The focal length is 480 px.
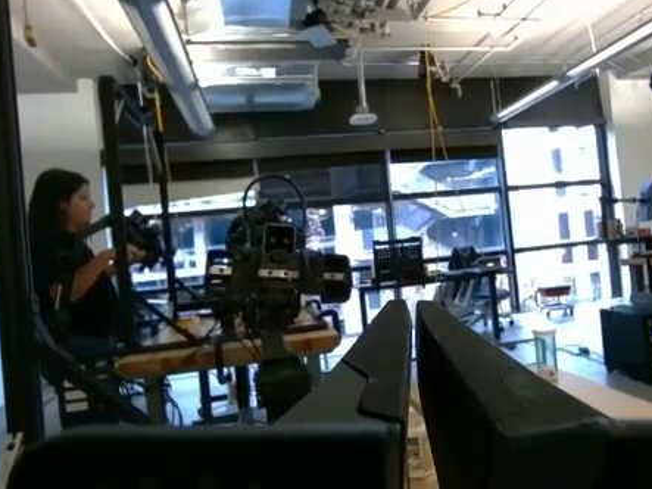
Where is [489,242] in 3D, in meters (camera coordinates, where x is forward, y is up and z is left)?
(4.733, 0.024, -1.670)

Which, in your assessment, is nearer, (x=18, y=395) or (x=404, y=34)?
(x=18, y=395)

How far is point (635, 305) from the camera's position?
3233 millimetres

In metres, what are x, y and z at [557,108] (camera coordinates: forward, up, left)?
(4.793, 1.439, -2.438)

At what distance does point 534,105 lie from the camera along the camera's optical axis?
189.24 inches

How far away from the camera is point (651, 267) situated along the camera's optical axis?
342.7 centimetres

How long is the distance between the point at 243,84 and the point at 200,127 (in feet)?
1.829

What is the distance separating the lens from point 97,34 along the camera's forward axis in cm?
372.4

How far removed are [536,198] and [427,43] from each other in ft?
6.257

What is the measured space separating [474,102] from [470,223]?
1284 mm

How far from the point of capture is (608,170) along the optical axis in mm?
4562

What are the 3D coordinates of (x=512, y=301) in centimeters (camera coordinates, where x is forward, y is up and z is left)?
(471.6, -57.9, -191.4)

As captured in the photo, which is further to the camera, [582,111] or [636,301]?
[582,111]

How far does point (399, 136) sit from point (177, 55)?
2274 millimetres

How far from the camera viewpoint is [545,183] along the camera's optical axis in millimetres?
4747

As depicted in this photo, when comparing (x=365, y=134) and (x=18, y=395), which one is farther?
(x=365, y=134)

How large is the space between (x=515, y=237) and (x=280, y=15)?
3033 millimetres

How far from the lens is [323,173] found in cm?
474.7

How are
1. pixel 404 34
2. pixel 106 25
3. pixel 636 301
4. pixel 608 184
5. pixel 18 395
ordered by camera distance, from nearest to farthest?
pixel 18 395, pixel 636 301, pixel 106 25, pixel 404 34, pixel 608 184

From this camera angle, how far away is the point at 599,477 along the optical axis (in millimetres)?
34

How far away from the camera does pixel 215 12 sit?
11.800 feet

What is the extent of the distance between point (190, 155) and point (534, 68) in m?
3.599

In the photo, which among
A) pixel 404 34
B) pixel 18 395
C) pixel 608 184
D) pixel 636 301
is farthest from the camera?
pixel 608 184
